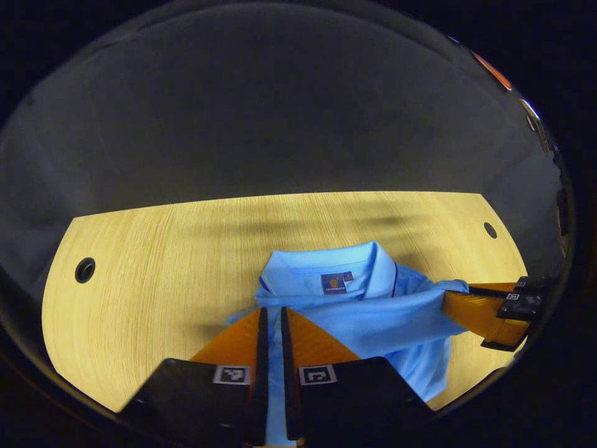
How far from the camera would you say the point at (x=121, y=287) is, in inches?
7.4 in
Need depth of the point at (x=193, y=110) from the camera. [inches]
6.7 in
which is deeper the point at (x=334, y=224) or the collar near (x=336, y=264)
the point at (x=334, y=224)
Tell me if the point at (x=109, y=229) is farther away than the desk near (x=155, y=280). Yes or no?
yes
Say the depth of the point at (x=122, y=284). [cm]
19.2 cm
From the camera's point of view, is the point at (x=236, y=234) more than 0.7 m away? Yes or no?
no
